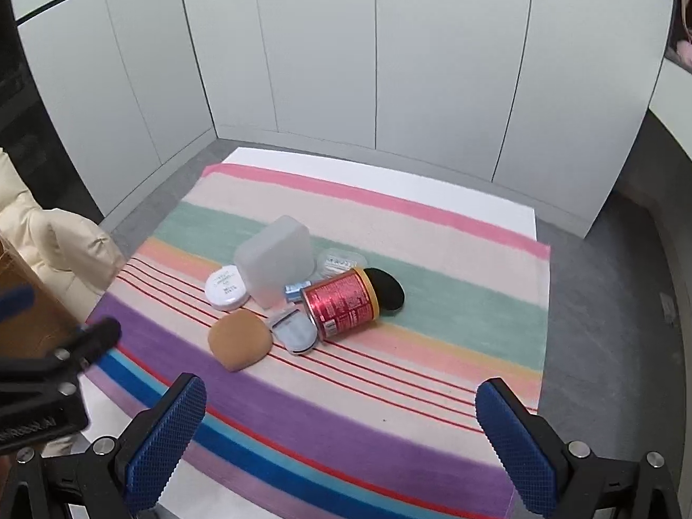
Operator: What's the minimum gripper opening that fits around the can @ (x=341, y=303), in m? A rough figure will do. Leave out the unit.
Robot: 0.06
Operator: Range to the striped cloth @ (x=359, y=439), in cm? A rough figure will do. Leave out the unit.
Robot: 27
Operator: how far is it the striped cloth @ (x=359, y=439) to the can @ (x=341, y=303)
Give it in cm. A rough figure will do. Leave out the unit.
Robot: 13
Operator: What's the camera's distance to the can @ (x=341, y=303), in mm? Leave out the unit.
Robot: 296
